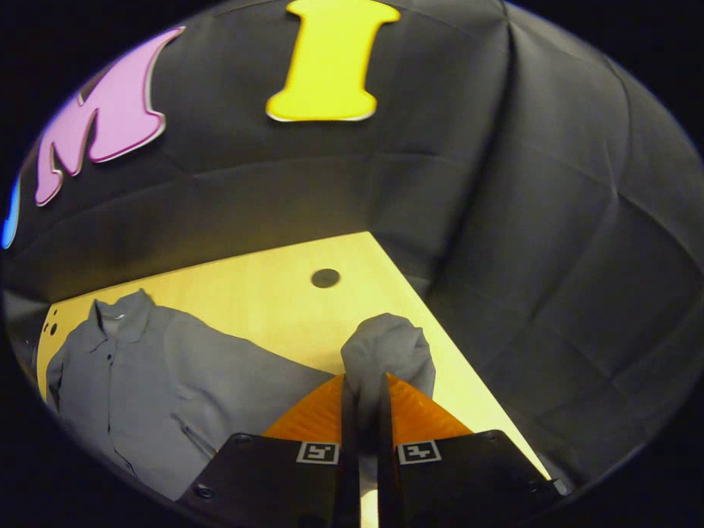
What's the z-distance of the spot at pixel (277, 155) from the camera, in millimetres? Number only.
286
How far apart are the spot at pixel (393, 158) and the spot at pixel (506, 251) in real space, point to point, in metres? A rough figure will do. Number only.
0.30
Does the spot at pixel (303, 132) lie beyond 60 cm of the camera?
no
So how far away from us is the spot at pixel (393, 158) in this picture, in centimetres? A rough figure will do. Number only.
36
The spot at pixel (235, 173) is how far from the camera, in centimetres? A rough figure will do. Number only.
29
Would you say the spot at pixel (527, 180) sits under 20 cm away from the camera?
no
